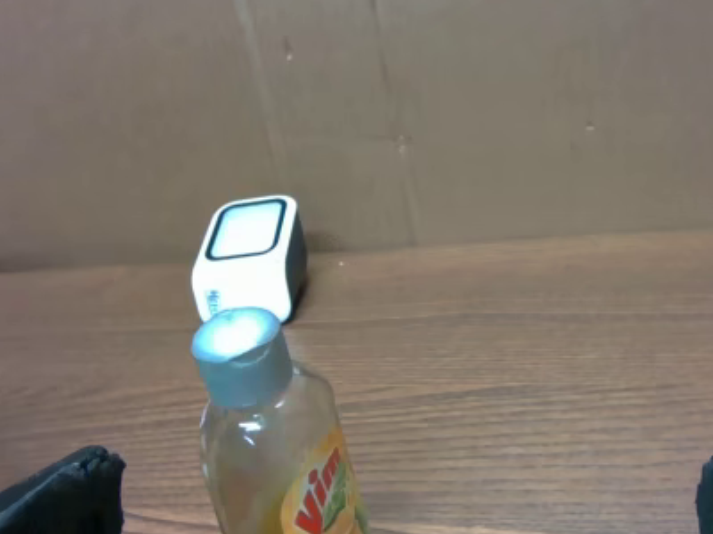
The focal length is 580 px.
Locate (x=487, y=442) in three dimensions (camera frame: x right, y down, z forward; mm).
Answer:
(83, 110, 355)

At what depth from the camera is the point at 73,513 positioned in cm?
8.7

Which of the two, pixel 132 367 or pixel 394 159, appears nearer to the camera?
pixel 132 367

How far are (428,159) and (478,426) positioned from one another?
323mm

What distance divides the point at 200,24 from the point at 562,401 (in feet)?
1.701

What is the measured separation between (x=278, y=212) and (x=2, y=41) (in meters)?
0.408

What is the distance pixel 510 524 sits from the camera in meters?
0.297

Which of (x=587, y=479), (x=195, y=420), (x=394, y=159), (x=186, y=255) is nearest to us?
(x=587, y=479)

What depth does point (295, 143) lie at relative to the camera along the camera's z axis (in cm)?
64.9

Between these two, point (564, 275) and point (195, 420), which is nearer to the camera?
point (195, 420)

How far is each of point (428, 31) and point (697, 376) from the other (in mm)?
388

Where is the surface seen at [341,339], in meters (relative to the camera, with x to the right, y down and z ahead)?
(-0.011, 0.062, 0.505)

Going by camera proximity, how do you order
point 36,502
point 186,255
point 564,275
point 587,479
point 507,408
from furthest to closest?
point 186,255 > point 564,275 > point 507,408 > point 587,479 > point 36,502

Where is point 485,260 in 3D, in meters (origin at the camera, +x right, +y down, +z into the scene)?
(0.134, -0.006, 0.585)

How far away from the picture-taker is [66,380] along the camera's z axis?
0.543 m

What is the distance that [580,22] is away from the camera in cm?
50.3

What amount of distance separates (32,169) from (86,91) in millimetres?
152

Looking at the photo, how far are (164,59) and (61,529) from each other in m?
0.648

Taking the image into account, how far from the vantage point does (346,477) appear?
0.242 metres

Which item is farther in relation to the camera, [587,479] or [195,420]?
[195,420]

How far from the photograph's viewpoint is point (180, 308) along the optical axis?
0.633 m

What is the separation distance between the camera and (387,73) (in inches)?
22.85

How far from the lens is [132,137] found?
2.341 ft
